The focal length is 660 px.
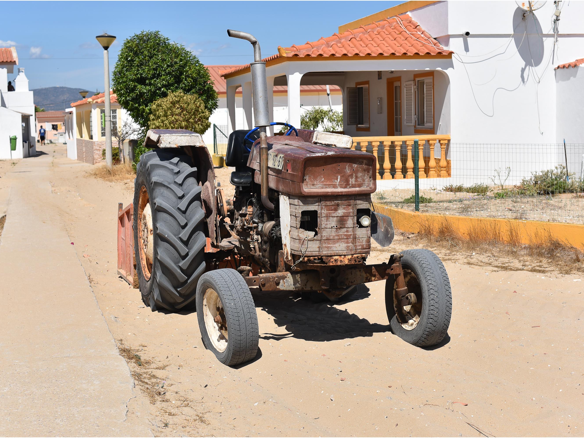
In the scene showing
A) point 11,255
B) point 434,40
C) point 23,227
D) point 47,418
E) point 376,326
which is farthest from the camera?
point 434,40

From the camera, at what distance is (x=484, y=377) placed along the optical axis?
14.6 ft

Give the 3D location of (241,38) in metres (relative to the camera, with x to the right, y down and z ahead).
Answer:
(-0.40, -1.43, 5.17)

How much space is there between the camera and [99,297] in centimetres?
667

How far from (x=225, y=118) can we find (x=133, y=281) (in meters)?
23.1

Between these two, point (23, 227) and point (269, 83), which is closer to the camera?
point (23, 227)

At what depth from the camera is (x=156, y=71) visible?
2099 centimetres

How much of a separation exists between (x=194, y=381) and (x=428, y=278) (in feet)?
6.05

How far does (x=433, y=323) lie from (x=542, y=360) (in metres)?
0.82

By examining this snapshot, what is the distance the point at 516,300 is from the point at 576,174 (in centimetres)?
909

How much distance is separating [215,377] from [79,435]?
1.31 m

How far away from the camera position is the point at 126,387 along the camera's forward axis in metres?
3.71

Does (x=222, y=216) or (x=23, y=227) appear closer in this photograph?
(x=222, y=216)

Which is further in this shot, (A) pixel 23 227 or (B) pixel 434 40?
(B) pixel 434 40

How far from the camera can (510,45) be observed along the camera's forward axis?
1470cm

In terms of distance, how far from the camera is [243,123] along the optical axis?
28249 mm

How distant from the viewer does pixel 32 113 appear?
138 ft

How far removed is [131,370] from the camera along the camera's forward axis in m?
4.31

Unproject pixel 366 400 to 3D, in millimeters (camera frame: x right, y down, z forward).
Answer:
(454, 1102, 3991)

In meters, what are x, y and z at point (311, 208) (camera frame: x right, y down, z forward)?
(0.13, -0.07, 4.37)

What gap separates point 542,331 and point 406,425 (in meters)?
2.28

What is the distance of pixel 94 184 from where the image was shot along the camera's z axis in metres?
19.2

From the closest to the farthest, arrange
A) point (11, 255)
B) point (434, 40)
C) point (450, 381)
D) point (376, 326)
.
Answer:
point (450, 381) → point (376, 326) → point (11, 255) → point (434, 40)
